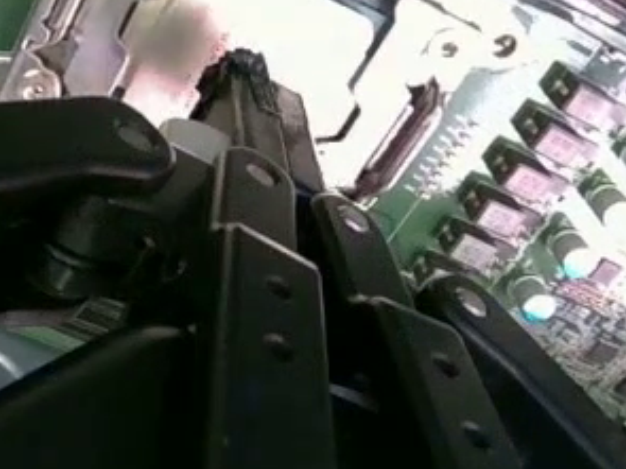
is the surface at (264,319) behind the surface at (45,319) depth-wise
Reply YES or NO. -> NO
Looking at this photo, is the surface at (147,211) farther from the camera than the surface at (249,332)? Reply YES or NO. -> YES
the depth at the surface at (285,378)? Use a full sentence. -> The surface at (285,378) appears at a camera distance of 8.3 centimeters.
